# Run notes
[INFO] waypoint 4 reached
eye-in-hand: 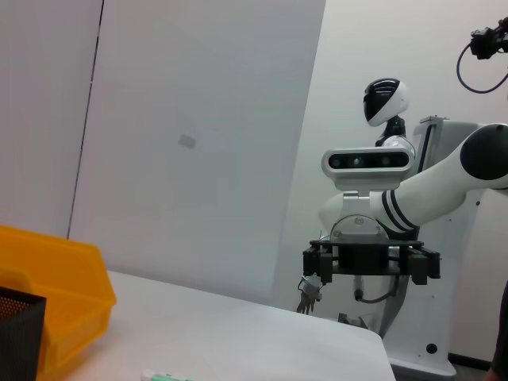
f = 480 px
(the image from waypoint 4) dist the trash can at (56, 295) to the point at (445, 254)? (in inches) about 70 inches
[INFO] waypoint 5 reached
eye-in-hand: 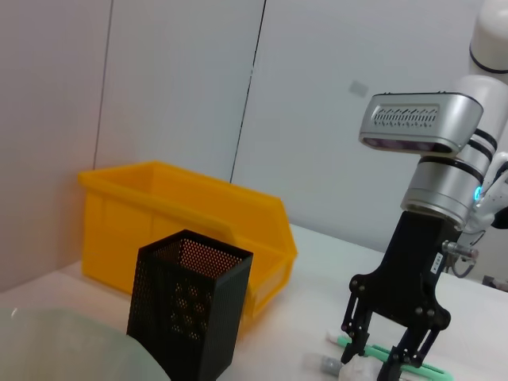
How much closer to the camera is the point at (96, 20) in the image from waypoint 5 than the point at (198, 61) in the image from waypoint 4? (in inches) 15 inches
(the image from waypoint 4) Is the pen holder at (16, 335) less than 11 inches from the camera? no
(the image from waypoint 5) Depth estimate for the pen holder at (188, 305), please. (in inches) about 15 inches
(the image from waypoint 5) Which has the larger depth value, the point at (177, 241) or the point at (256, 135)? the point at (256, 135)
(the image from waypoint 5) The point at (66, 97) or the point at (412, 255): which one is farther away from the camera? the point at (66, 97)
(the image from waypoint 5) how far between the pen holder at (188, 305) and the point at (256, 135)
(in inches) about 23 inches
